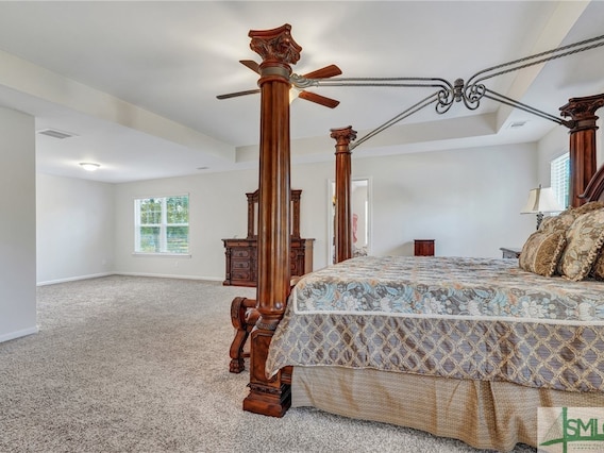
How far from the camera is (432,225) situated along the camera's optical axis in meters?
5.07

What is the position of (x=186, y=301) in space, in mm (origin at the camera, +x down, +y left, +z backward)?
(1120, 1718, -4775)

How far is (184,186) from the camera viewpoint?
7.23 metres

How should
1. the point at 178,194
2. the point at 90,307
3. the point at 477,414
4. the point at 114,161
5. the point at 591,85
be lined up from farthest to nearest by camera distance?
the point at 178,194
the point at 114,161
the point at 90,307
the point at 591,85
the point at 477,414

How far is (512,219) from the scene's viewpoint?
4.68 metres

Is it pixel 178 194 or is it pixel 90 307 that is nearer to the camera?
pixel 90 307

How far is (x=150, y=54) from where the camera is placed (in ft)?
9.03

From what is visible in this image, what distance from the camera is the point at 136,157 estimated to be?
541 centimetres

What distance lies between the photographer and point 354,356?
165 centimetres

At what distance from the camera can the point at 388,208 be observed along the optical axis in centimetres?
533

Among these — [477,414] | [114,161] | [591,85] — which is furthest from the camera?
[114,161]

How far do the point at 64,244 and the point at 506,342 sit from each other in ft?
26.8

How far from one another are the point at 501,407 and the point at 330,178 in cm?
470

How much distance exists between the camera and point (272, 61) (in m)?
1.81

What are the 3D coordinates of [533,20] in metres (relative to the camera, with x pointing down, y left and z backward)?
(-1.47, -1.65, -2.24)

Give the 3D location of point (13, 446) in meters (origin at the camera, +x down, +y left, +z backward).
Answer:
(1.07, 1.40, -1.57)

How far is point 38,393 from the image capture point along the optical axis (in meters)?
2.08

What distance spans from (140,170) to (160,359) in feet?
16.3

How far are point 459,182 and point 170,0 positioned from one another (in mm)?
4432

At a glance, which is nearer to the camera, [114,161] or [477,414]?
[477,414]

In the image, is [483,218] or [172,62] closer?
[172,62]

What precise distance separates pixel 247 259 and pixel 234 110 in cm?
300

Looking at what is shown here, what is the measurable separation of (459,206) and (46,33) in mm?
5205
